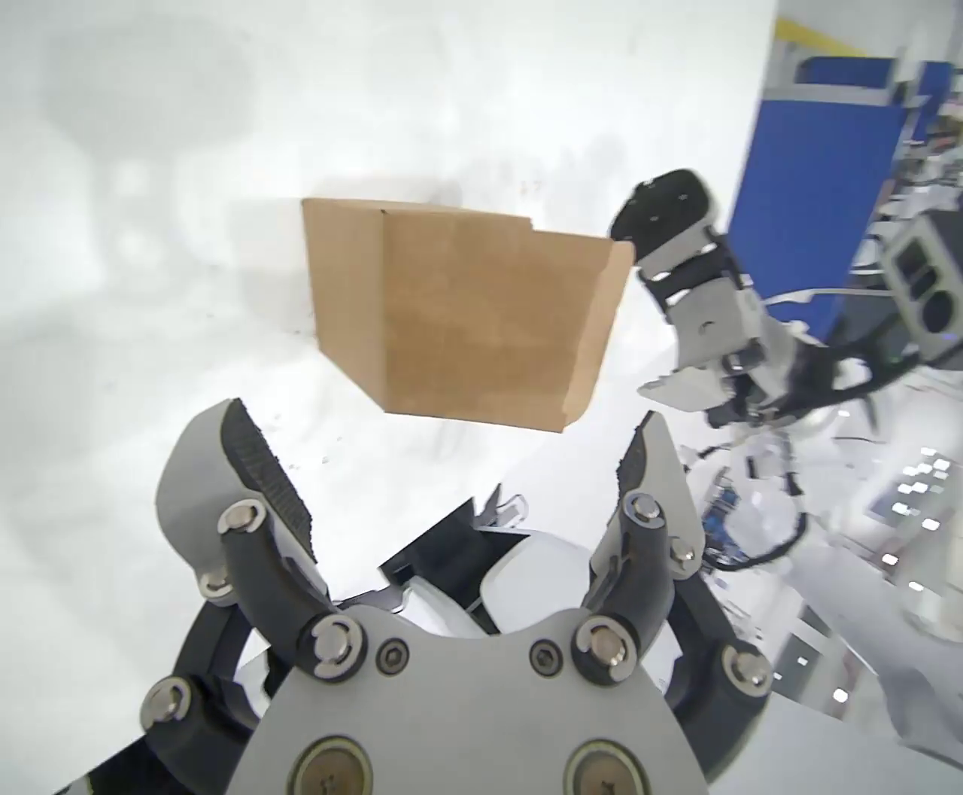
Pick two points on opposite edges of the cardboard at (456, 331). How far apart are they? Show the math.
Physical span ≈ 7.9 cm
Edge pixels: (446, 417), (470, 211)
Span in the image = sqrt((470 - 446)^2 + (417 - 211)^2) = 207 px
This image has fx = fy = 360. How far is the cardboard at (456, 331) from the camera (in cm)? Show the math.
Distance from the camera = focal length * physical span / span in the image = 360 * 7.9 / 207 = 13.7 cm
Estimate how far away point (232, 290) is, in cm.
16.8
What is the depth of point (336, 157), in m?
0.170
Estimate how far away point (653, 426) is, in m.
0.111
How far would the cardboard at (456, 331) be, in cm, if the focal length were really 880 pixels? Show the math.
Distance from the camera = focal length * physical span / span in the image = 880 * 7.9 / 207 = 33.6 cm
